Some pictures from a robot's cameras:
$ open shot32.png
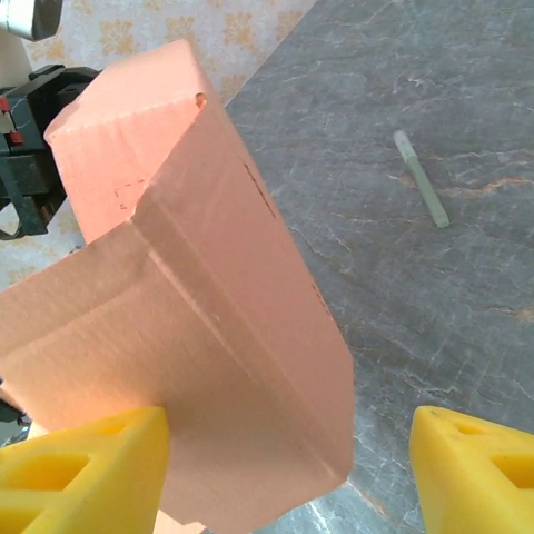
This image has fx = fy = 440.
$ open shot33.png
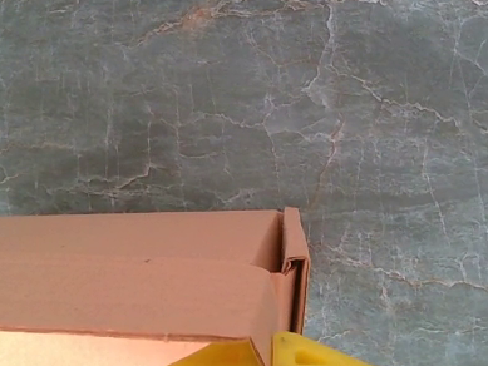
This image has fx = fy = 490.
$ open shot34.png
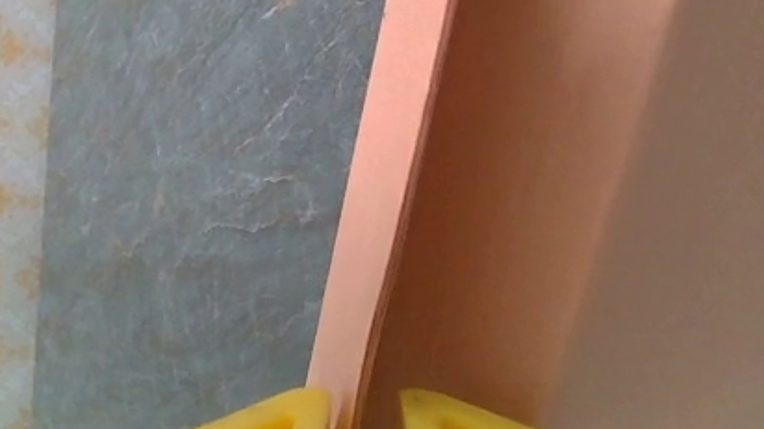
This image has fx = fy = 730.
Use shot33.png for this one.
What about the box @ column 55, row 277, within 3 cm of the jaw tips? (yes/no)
no
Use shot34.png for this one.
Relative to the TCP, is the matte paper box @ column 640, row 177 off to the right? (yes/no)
yes
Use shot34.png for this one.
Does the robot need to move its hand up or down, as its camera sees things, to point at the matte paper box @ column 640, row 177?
up
